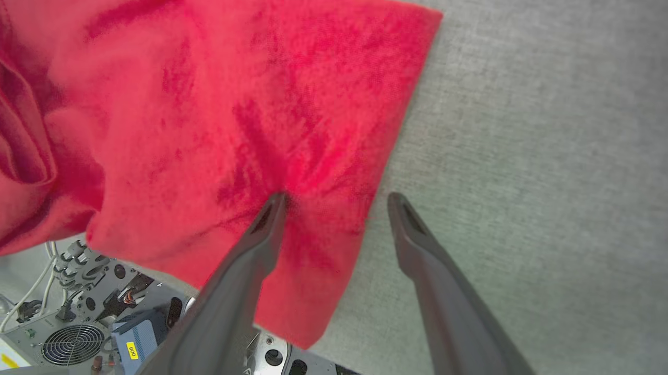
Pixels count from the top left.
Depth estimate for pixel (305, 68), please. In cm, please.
around 10.6 cm
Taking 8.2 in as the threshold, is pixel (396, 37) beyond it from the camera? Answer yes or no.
no
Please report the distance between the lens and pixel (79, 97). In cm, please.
around 13.2 cm
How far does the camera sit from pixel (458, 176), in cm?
around 10.5 cm
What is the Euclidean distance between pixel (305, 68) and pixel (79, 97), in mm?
around 130 mm
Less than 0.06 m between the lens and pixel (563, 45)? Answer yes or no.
no
